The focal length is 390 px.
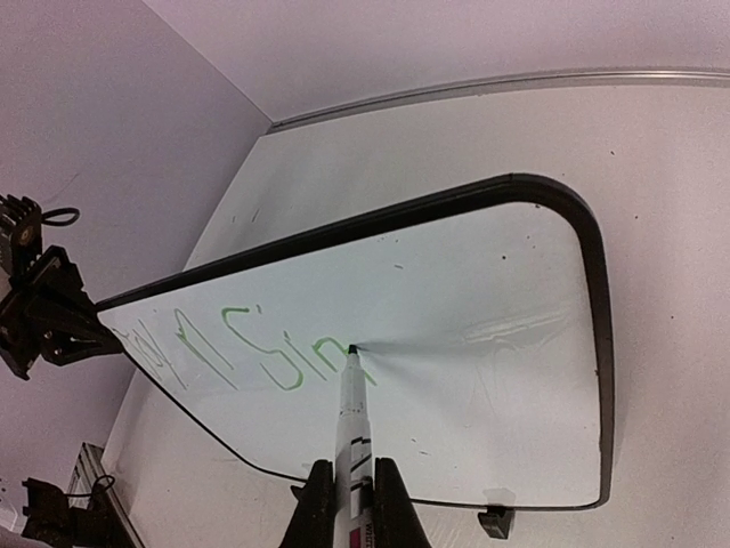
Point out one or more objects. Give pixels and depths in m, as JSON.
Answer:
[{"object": "marker", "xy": [351, 411], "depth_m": 0.112}]

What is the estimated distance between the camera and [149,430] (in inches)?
19.99

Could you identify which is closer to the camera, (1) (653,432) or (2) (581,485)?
(2) (581,485)

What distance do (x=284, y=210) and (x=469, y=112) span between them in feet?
0.946

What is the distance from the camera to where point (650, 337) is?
0.216 meters

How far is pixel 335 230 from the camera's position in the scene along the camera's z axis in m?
0.111

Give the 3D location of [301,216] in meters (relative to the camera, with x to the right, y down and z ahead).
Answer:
(-0.073, -0.079, 0.521)

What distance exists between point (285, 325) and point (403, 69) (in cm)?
49.4

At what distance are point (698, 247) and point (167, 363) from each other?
39.1 cm

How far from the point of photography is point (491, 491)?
0.195 meters

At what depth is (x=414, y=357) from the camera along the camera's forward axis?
135 millimetres

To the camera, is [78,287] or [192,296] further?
[78,287]

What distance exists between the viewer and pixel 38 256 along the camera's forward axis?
0.756 ft

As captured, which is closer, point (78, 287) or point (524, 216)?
point (524, 216)

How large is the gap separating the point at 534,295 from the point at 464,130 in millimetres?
371

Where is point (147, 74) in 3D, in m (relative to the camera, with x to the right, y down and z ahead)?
(-0.377, -0.363, 0.580)

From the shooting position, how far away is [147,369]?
10.45 inches

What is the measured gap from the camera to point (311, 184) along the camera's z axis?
546 millimetres
